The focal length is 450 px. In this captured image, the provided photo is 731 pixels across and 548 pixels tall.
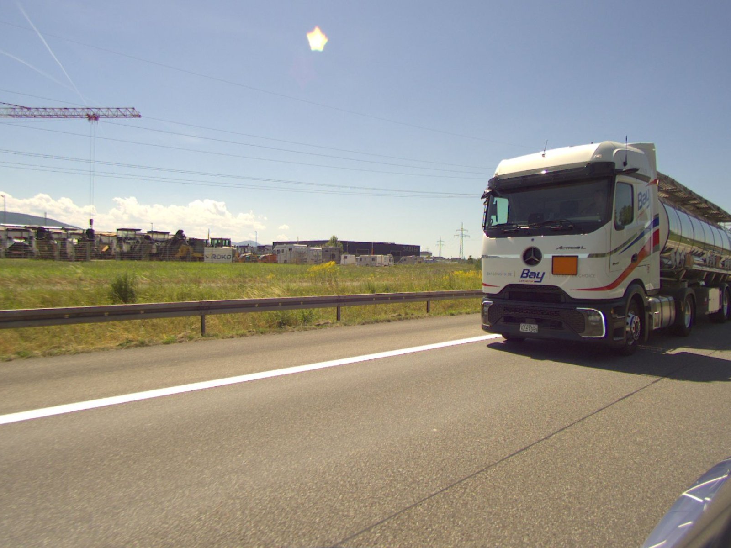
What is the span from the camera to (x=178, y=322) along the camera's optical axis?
1183 cm

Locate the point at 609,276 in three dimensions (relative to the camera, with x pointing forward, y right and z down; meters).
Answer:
(7.82, 4.01, 0.05)

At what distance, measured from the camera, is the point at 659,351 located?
8.56m

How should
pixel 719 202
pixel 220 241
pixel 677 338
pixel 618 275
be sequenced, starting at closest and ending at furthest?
pixel 618 275
pixel 677 338
pixel 719 202
pixel 220 241

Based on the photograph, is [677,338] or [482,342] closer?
[482,342]

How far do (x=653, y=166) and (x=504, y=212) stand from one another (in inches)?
107

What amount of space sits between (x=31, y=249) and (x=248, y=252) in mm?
26220

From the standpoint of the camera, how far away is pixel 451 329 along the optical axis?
1109 centimetres

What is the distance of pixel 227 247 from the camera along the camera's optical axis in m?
51.2

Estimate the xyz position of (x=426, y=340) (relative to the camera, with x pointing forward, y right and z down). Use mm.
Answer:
(9331, 1215, 1310)

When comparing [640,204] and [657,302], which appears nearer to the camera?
[640,204]

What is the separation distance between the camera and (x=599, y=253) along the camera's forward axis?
786 cm

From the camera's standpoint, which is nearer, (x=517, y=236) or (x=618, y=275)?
(x=618, y=275)

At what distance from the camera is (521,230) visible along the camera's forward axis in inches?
346

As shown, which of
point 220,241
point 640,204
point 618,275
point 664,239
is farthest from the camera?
point 220,241

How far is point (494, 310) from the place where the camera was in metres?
9.22

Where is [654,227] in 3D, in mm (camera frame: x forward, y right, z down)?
(8976, 5442, -847)

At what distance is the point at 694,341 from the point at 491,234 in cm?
477

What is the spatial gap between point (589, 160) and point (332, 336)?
580cm

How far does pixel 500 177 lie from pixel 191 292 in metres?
9.36

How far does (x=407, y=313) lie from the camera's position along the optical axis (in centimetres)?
1484

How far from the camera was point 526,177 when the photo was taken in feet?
29.5

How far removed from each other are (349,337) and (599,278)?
478 cm
